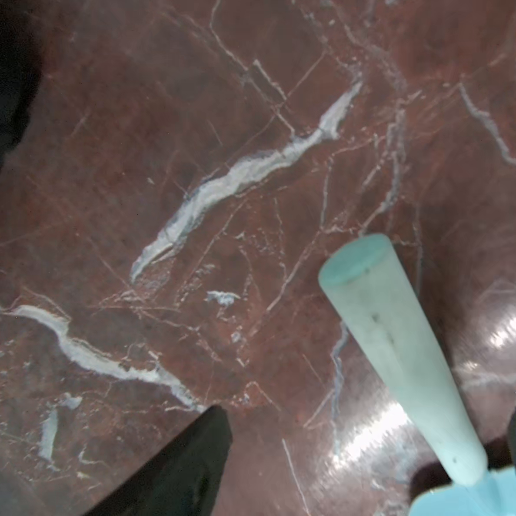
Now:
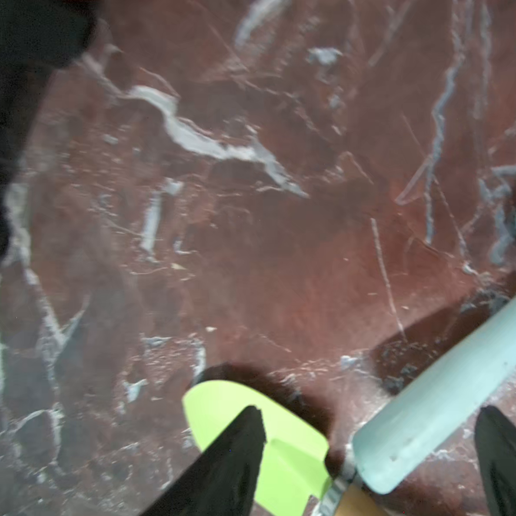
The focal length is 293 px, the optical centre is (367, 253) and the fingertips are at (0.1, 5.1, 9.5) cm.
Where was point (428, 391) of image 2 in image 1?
out of view
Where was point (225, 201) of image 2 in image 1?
[131, 418]
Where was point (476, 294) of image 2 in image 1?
[385, 506]
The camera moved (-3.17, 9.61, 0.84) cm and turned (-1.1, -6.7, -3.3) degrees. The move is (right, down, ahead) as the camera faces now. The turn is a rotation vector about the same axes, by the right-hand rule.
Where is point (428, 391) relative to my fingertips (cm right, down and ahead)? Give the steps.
Match in image 1: out of view, so can't triangulate
Depth by eye ~ 12.3 cm
Right of the camera ~ 2.6 cm
Down from the camera ~ 5.4 cm
Offset = (right, down, depth) - fingertips = (2.6, 5.4, 12.3) - (0.1, 5.1, 9.5) = (2.5, 0.3, 2.8) cm
Is that point where the fingertips would close? no
